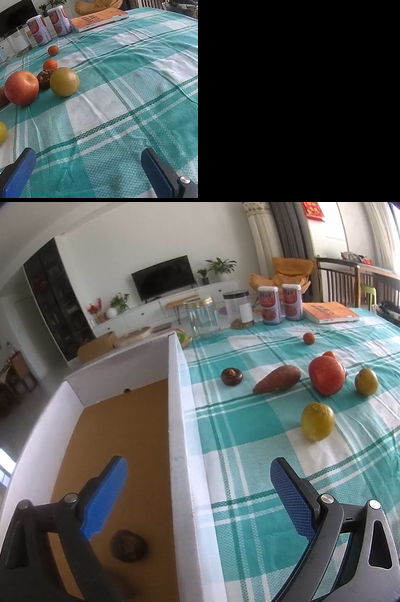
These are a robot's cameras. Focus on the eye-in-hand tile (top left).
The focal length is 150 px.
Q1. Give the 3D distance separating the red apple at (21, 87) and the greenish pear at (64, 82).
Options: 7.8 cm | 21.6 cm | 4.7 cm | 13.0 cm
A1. 7.8 cm

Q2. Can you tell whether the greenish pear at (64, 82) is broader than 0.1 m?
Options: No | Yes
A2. No

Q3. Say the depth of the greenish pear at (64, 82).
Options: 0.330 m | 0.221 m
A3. 0.221 m

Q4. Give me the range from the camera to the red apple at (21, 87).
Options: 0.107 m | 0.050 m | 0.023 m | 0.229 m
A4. 0.229 m

